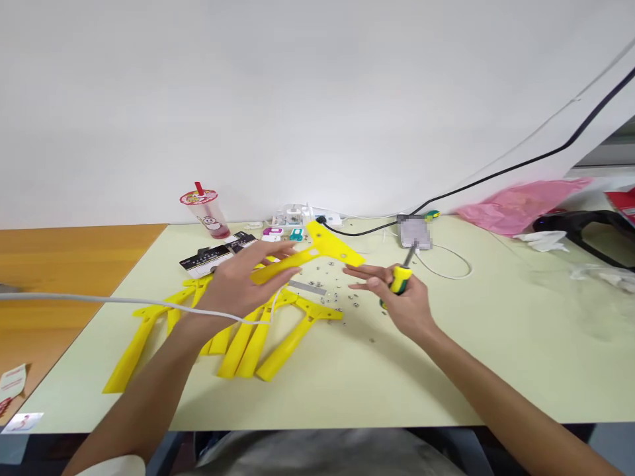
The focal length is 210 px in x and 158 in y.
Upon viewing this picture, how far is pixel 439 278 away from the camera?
532 mm

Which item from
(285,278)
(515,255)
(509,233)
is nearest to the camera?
(285,278)

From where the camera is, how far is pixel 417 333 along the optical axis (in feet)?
0.94

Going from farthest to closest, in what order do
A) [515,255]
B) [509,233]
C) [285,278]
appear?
[509,233], [515,255], [285,278]

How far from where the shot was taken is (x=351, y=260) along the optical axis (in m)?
0.28

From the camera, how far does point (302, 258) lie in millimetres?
288

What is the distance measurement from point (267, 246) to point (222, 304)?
0.10 meters

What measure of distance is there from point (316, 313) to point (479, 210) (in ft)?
2.09

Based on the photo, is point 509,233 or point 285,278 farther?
point 509,233

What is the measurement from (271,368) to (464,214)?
29.43 inches

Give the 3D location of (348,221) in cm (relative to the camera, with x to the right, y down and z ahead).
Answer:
(9.8, -7.3, 69.5)

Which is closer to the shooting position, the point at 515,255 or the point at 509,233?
the point at 515,255

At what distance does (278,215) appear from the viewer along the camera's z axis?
64.8 centimetres

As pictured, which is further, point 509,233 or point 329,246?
point 509,233

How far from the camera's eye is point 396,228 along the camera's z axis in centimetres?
64.9

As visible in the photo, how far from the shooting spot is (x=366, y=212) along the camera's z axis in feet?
2.21

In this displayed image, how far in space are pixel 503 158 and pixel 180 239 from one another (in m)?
0.91

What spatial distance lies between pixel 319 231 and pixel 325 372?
30.1 centimetres

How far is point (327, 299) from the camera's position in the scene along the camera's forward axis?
461 mm

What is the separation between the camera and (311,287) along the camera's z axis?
1.586ft

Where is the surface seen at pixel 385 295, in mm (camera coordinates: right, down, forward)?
(90, 103, 292)

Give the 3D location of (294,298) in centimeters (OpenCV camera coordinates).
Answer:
(-4.9, 17.0, 44.0)

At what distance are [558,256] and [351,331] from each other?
2.001 ft
